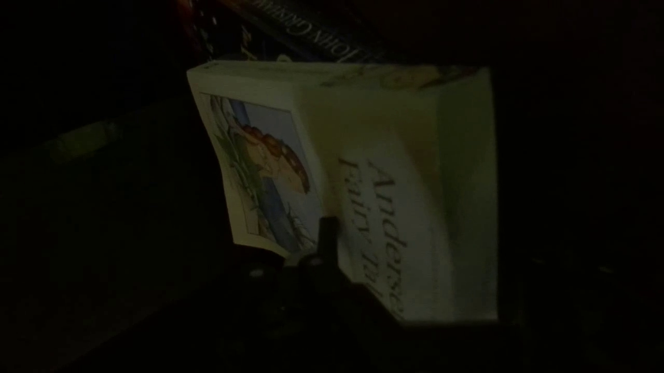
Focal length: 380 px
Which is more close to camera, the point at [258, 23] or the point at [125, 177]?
The point at [258, 23].
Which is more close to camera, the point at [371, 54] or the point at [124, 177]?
The point at [371, 54].
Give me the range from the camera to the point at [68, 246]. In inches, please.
11.1 inches.
